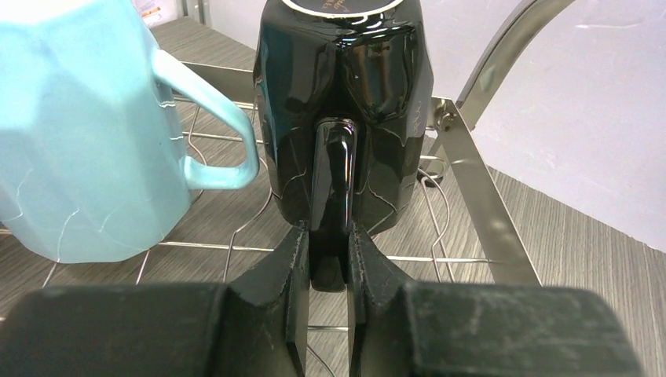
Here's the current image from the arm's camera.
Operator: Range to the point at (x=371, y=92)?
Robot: 11.6cm
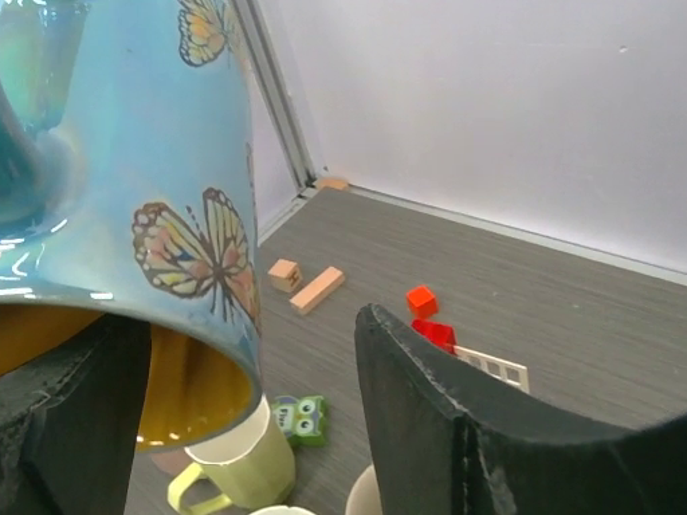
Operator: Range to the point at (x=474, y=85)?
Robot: 67.6cm
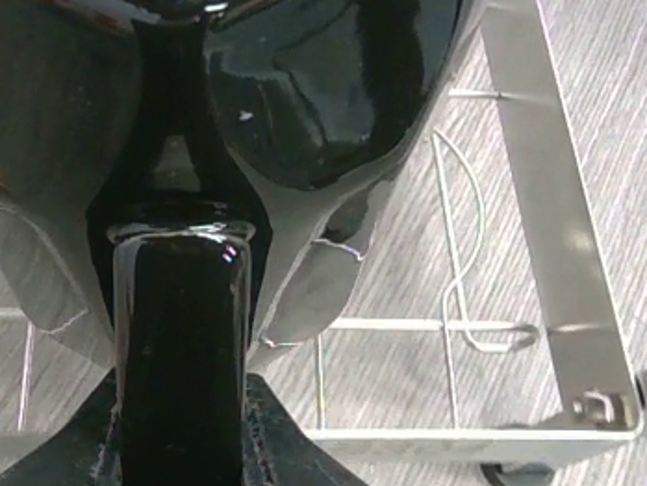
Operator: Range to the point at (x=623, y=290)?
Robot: 32.2cm
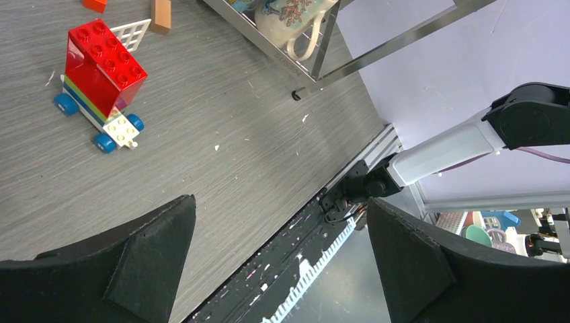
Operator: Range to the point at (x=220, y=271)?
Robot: 47.0cm
